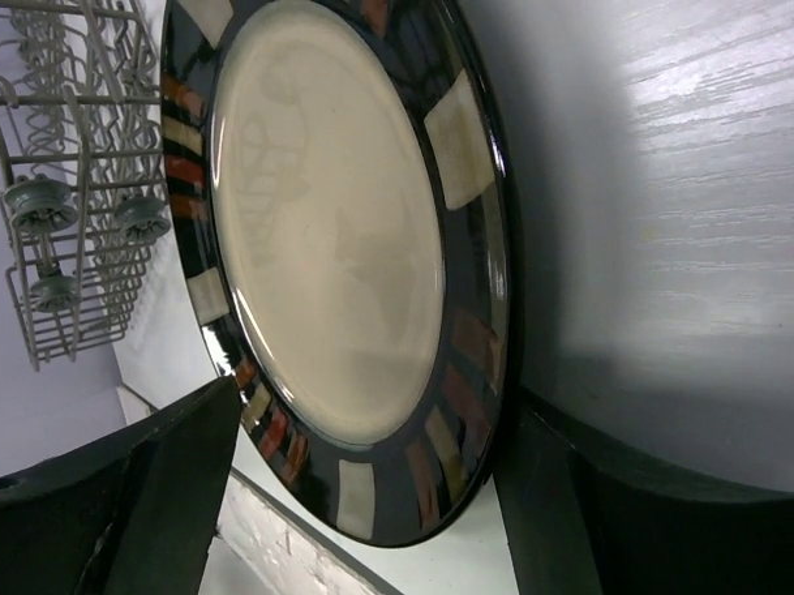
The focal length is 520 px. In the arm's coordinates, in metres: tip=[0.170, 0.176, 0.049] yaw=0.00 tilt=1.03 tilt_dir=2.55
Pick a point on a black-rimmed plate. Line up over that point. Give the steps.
Black-rimmed plate: pixel (334, 146)
Going straight down, the gripper lands at: (416, 363)
Error right in the image ≈ -0.040 m
Error up in the image ≈ 0.063 m
Image right, in the arm's axes = (cos(yaw), sin(yaw)) = (cos(0.00), sin(0.00)) = (1.000, 0.000)
Image up, in the arm's axes = (-sin(yaw), cos(yaw)) = (0.000, 1.000)
Move = error right * image right + error up * image up = -0.040 * (1.000, 0.000) + 0.063 * (0.000, 1.000) = (-0.040, 0.063) m
Goal = tip + move = (0.170, 0.176) + (-0.040, 0.063) = (0.130, 0.239) m
Length of the move = sqrt((-0.040)^2 + 0.063^2) = 0.075 m
Already lined up (within 0.02 m)? 0.075 >= 0.02, so no
